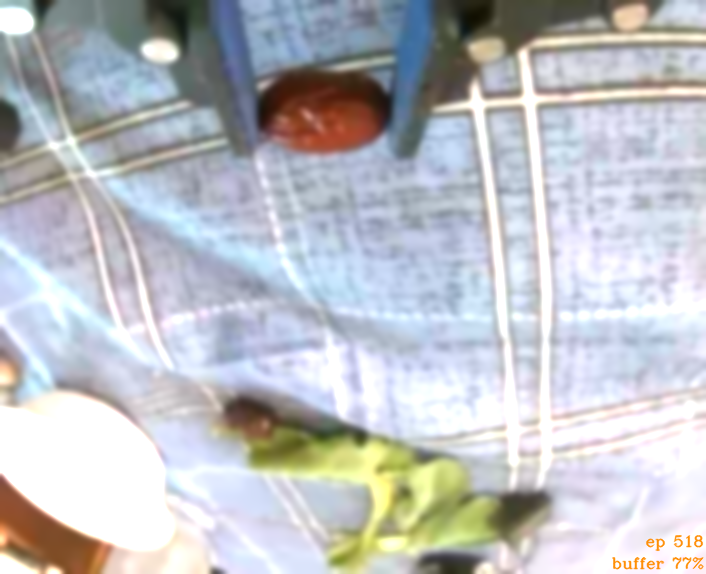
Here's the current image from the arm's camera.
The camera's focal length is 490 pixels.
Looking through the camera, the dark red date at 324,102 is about 10.6 cm away.
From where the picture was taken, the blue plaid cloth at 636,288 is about 14.0 cm away.
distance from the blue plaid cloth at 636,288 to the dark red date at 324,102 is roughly 11.3 cm
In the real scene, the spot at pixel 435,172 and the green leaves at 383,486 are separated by 18.8 cm, point to point.
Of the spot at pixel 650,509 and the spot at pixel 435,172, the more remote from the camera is the spot at pixel 650,509.
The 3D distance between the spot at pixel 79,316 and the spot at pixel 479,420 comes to 19.2 cm.
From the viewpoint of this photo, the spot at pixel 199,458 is 29.3 cm away.
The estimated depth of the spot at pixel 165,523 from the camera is 26.8 cm.
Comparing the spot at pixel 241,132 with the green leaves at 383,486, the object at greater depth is the green leaves at 383,486.
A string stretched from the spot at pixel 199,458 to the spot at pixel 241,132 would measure 25.1 cm.
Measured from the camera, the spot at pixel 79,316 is 21.4 cm away.
